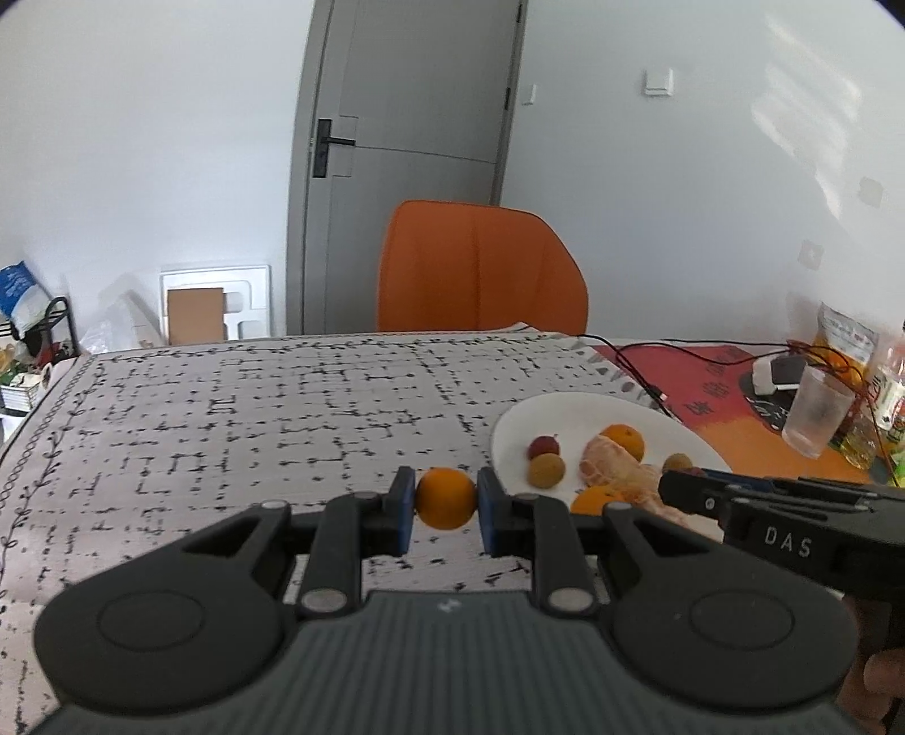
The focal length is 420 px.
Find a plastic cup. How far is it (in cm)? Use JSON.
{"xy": [809, 406], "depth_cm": 39.1}
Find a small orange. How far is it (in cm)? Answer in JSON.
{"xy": [444, 493], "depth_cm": 12.9}
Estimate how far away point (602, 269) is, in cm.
122.0
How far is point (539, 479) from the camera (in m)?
0.294
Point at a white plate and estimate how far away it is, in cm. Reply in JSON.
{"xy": [570, 417], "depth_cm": 35.7}
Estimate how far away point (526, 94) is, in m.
1.443
